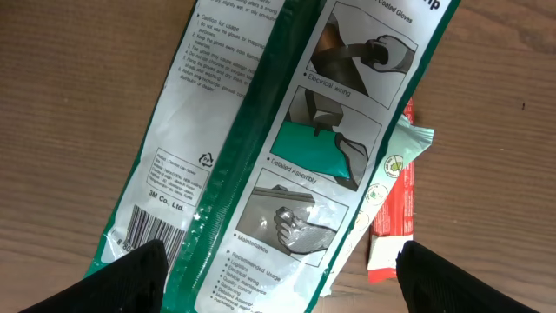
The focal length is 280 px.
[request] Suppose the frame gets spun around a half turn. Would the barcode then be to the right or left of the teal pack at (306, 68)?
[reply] right
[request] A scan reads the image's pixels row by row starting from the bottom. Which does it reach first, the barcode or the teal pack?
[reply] the barcode
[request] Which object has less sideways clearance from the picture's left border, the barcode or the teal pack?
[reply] the barcode
